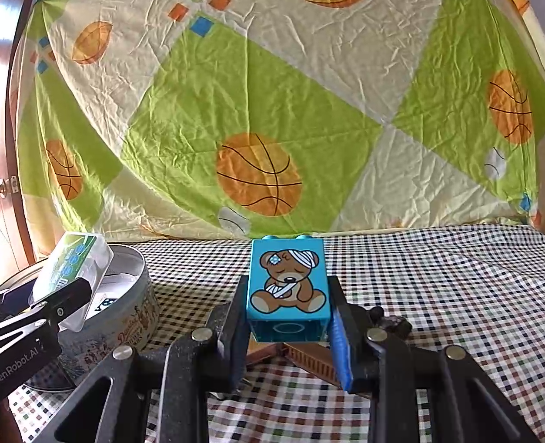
**Give the depth of the blue toy block near (287, 282) relative to the camera. Roughly is fine.**
Around 4 inches

**Could you work out the distance between the checked tablecloth near (479, 307) and the blue toy block near (287, 282)? Roughly is fine.**
Around 11 inches

**Find the depth of the spot at pixel (276, 199). Roughly is fine.**
Around 19 inches

**Estimate how far from the lens the checked tablecloth near (479, 307) is. Roughly is fine.**
Around 9 inches

**From the camera, how far is the spot at pixel (407, 261)? Roughly is fine.**
Around 15 inches

**From the camera's point of view, is the spot at pixel (287, 334) more than 5.7 inches away? Reply YES or NO.**
NO

